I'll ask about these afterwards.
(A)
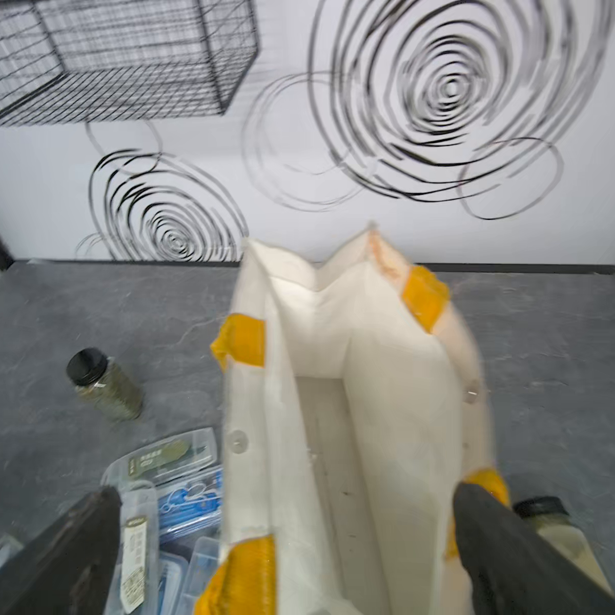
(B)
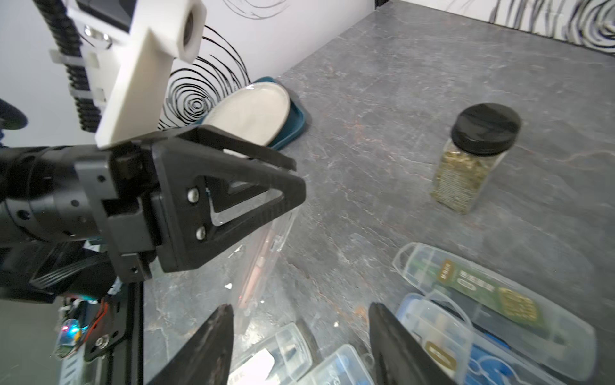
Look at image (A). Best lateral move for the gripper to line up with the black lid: left.
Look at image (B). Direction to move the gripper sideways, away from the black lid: left.
